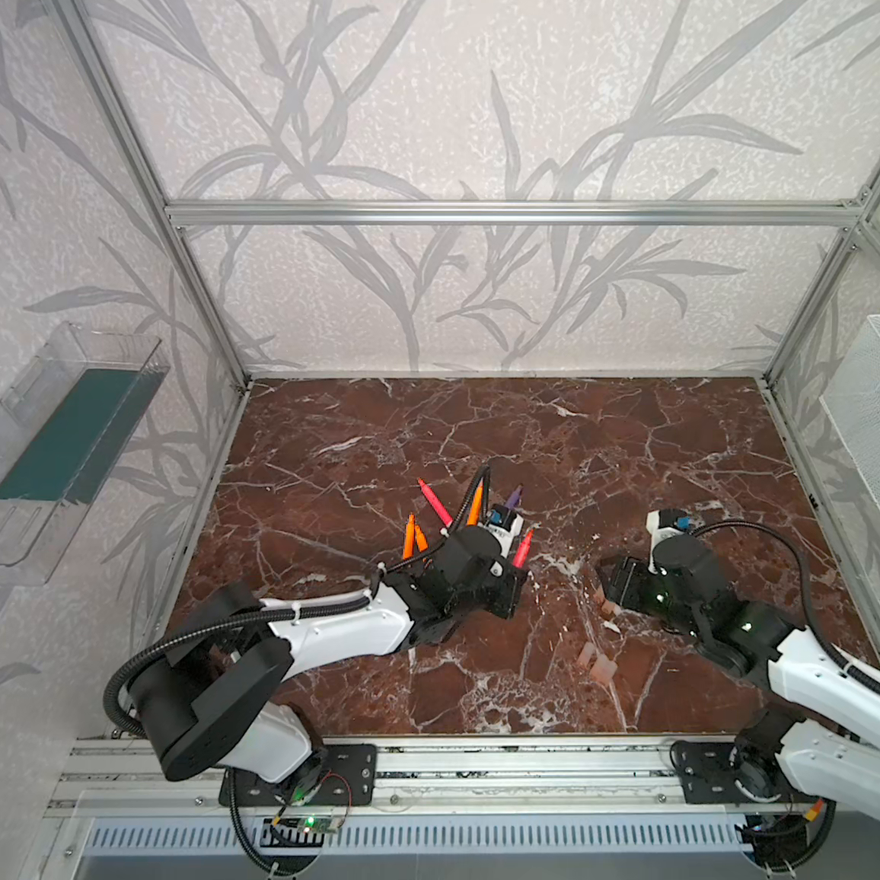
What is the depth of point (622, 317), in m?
1.175
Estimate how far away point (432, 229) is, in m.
1.016
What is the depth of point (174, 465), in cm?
103.9
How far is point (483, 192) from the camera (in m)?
0.966
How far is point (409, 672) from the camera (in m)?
0.845
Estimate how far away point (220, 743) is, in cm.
45.0
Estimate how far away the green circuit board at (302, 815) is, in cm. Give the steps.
Real span ≈ 8.5 cm
Opposite edges: (267, 815), (336, 815)
Apparent span = 336 - 267 = 69 px
Focal length ≈ 560 px
Distance from the camera = focal length * real span / apparent span = 560 * 8.5 / 69 = 69.0 cm
